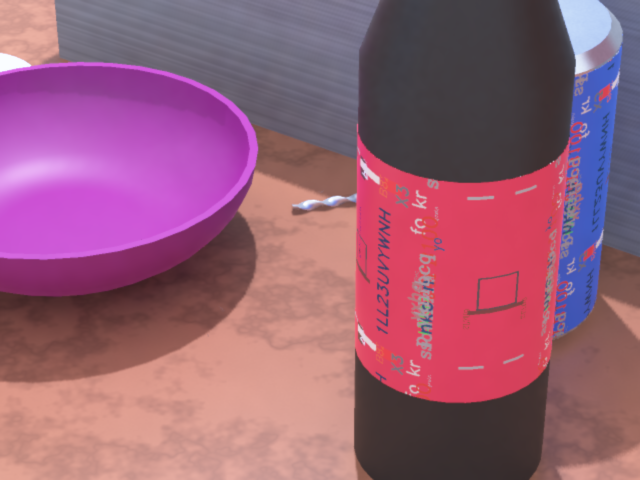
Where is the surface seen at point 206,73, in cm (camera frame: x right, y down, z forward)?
(-4.7, -6.9, 74.6)

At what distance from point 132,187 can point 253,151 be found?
0.217 feet

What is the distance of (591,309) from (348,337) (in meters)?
0.085

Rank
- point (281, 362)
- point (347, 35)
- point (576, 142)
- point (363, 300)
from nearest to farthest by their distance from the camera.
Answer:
point (363, 300)
point (576, 142)
point (281, 362)
point (347, 35)

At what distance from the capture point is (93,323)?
62.5cm

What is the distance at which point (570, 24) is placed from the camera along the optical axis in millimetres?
574

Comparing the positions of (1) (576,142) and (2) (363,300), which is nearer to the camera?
(2) (363,300)

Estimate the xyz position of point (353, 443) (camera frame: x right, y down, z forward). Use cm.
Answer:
(1.1, 6.5, 57.0)

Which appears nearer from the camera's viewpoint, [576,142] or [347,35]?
[576,142]

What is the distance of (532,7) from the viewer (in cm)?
46.9

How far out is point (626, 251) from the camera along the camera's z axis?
2.174 ft

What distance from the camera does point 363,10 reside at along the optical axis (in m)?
0.682

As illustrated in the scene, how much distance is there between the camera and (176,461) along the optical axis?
56.3 cm

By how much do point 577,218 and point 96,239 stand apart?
0.184 meters

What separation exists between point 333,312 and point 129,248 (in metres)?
0.079

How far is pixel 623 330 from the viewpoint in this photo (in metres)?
0.621

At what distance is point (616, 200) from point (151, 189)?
0.178 meters

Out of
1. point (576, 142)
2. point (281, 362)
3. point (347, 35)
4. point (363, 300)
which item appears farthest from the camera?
point (347, 35)

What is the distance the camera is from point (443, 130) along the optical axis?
1.557 ft

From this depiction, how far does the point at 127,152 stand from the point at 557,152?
10.04 inches

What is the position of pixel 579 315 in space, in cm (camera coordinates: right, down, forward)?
(8.9, 2.6, 61.4)

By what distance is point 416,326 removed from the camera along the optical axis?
51.2cm
